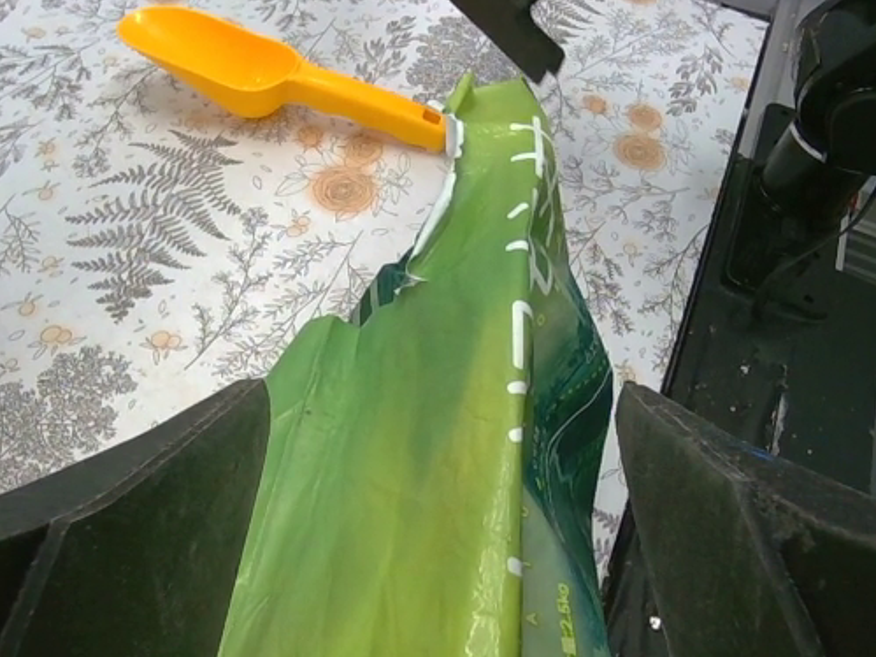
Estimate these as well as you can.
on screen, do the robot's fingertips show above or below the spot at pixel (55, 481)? above
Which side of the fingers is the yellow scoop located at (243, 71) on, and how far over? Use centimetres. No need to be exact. 14 centimetres to the left
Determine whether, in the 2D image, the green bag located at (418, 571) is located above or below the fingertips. below
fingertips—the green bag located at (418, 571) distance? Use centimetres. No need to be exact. 4 centimetres
